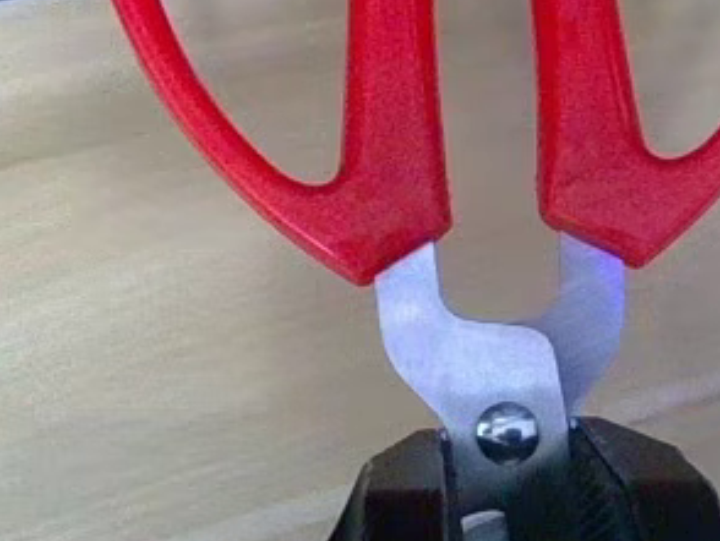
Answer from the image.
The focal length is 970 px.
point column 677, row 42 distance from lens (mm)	174
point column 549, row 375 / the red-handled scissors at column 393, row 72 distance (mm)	34
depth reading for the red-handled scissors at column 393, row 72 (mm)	98
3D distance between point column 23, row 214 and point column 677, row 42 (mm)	116
